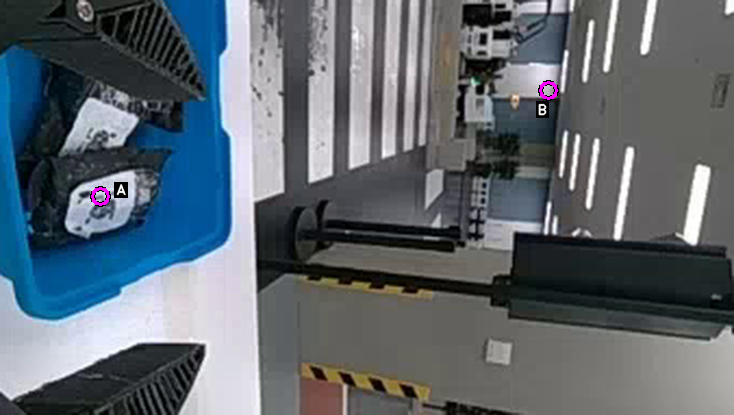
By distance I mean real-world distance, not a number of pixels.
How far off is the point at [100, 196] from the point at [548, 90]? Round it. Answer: Roughly 11.9 metres.
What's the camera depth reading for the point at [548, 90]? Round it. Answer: That's 11.0 metres.
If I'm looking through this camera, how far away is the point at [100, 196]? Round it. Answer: Approximately 0.4 metres.
